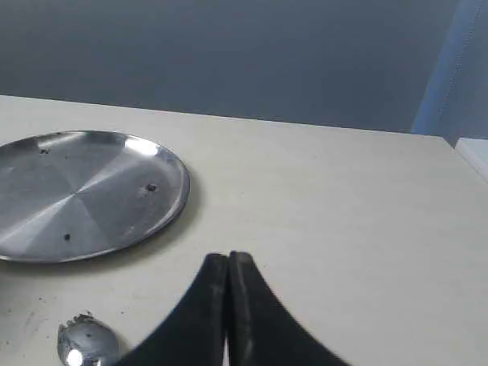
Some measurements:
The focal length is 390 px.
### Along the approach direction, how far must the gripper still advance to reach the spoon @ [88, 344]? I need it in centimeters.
Around 12.3cm

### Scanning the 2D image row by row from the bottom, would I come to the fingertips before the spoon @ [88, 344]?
No

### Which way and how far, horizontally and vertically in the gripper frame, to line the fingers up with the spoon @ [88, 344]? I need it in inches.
Left by 3.9in, down by 5.5in

